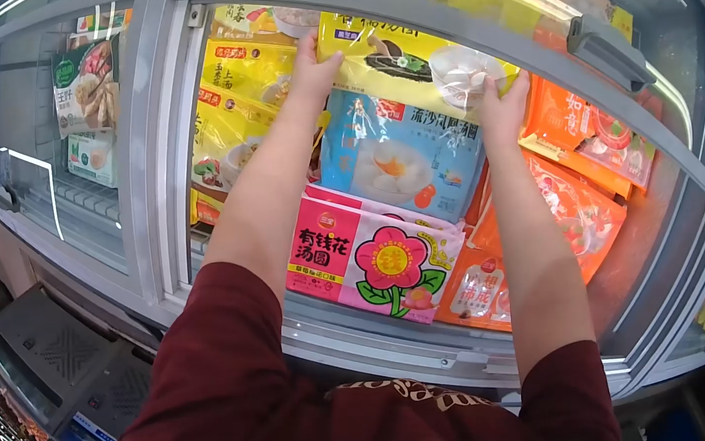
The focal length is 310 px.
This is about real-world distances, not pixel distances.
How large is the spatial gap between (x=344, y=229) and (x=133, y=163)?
31.0 centimetres

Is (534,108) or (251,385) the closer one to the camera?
(251,385)

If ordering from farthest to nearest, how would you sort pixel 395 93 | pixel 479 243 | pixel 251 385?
pixel 479 243, pixel 395 93, pixel 251 385

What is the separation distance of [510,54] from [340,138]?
0.306 m

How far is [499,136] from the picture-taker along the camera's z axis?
329mm

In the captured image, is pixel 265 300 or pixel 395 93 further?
pixel 395 93

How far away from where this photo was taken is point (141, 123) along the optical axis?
20.3 cm

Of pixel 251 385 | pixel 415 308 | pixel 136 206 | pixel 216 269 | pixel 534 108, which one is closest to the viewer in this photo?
pixel 251 385

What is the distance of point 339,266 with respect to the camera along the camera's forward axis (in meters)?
0.478

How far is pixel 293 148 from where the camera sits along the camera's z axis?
31.4 cm

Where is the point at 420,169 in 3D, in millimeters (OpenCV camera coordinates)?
(102, -76, 449)

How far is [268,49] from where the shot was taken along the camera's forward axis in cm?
44.3

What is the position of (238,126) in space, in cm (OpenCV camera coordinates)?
(-17.1, -14.0, 42.5)

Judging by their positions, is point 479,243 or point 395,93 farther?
point 479,243

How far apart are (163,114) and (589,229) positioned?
583 mm

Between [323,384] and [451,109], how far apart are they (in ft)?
1.225

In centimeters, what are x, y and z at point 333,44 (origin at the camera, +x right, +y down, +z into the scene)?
(-2.3, -23.1, 35.8)

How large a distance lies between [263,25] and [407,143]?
1.033 feet

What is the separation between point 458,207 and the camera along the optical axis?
0.465 m

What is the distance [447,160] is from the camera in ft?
1.432

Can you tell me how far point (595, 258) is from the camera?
39.9cm

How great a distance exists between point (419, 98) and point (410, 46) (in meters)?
0.076

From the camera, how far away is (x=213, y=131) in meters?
0.430
